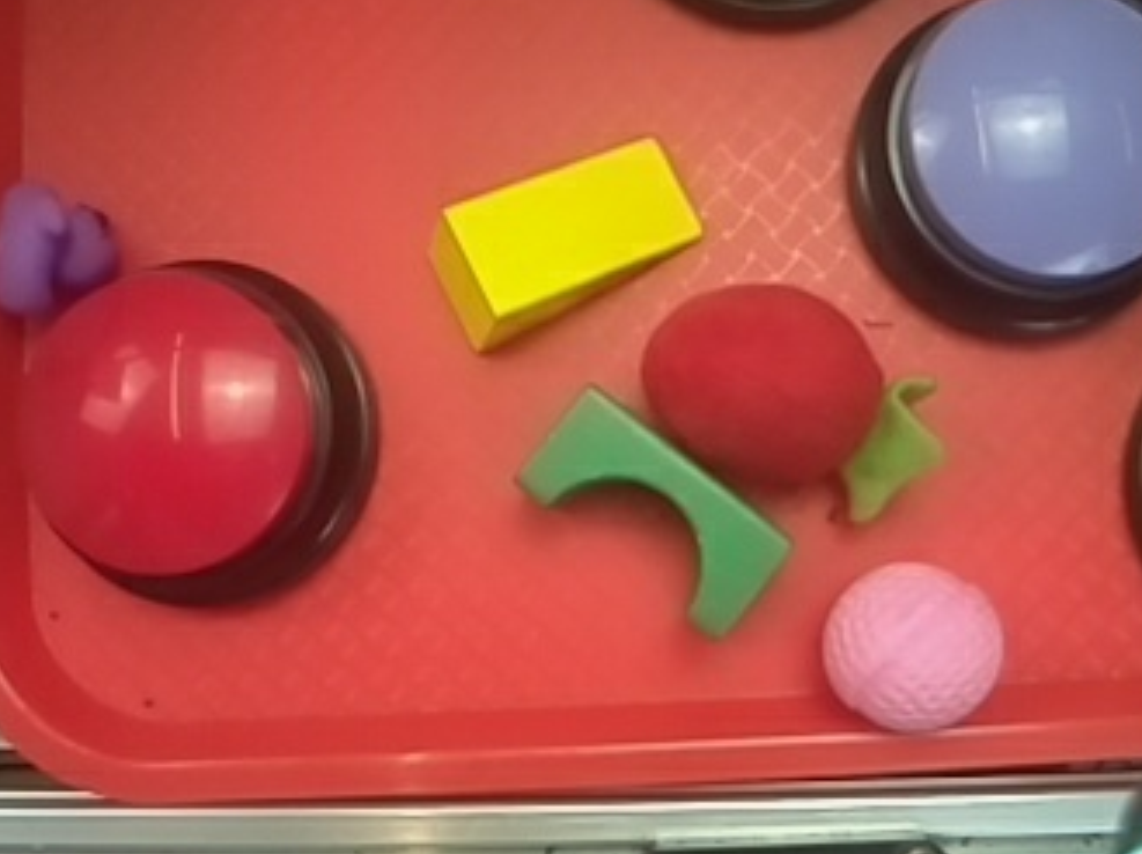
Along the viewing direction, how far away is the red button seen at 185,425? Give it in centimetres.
25.5 centimetres from the camera.
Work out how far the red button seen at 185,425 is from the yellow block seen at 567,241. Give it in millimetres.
Best guess: 99 millimetres.
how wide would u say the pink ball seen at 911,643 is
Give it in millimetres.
About 40 millimetres, judging by the image.
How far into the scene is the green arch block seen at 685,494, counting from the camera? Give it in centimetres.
I'd estimate 26.4 centimetres.
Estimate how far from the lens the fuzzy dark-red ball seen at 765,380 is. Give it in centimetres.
I'd estimate 25.5 centimetres.
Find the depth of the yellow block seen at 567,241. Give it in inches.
Roughly 11.0 inches from the viewpoint.
